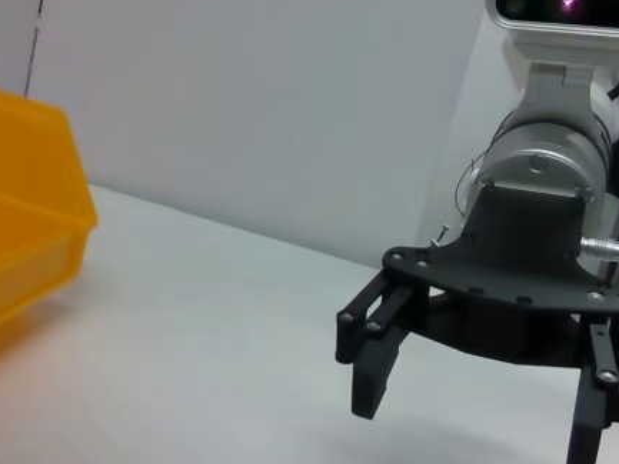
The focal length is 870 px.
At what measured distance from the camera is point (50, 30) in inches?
32.23

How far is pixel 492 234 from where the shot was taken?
0.374 m

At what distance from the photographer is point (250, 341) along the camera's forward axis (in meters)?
0.559

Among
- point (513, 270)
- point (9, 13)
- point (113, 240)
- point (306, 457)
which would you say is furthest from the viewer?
point (9, 13)

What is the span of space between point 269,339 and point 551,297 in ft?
0.857

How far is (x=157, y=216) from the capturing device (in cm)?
78.9

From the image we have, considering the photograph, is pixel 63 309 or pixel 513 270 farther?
pixel 63 309

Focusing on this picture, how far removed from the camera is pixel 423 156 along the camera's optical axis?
80.3cm

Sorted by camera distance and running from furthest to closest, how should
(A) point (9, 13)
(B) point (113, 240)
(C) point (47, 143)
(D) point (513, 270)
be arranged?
(A) point (9, 13), (B) point (113, 240), (C) point (47, 143), (D) point (513, 270)

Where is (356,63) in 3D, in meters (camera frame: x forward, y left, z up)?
(0.789, -0.042, 0.153)

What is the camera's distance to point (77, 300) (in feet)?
1.813

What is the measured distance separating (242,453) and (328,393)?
10.2cm

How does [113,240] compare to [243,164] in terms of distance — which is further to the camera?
[243,164]

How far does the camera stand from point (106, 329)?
521 mm

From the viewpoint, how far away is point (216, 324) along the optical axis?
22.57 inches

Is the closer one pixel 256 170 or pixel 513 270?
pixel 513 270

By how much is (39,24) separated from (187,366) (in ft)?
1.510

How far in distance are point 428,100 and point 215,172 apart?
0.210 meters

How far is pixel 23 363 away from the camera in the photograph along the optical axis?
0.454m

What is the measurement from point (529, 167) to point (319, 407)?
0.622 feet

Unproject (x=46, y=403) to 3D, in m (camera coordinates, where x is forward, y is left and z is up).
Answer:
(0.422, 0.128, -0.084)

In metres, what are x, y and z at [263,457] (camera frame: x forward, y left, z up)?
(0.428, 0.022, -0.111)

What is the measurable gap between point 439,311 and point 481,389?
239 millimetres
